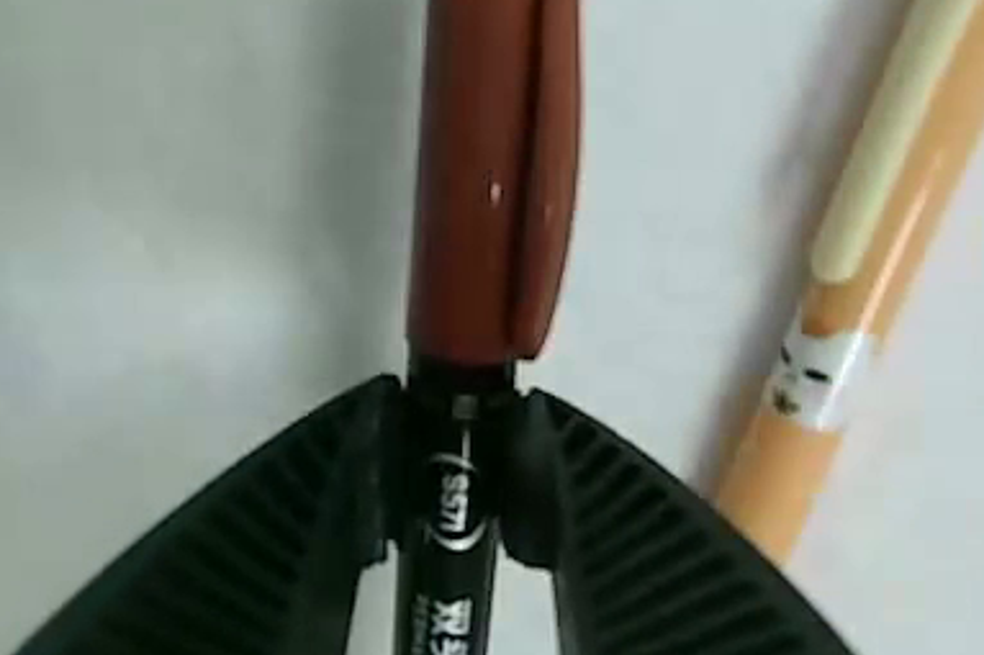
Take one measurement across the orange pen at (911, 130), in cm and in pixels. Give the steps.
Real span ~ 1.5 cm
Endpoints: (866, 110), (971, 158)
Span in the image = sqrt((971 - 866)**2 + (158 - 110)**2) = 115 px
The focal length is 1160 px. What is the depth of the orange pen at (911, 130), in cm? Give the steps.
Depth = focal length * real span / span in the image = 1160 * 1.5 / 115 = 15.1 cm
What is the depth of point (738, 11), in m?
0.14
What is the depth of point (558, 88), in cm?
11.5
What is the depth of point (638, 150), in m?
0.15
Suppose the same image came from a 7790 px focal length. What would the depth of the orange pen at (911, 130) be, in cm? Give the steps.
Depth = focal length * real span / span in the image = 7790 * 1.5 / 115 = 101.6 cm
